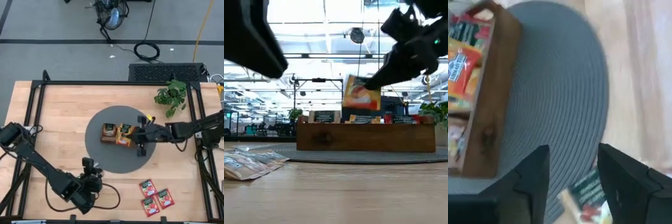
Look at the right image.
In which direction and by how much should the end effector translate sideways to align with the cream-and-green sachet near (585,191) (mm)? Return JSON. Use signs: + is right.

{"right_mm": 20}

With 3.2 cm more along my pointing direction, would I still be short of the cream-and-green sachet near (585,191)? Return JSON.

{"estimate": true}

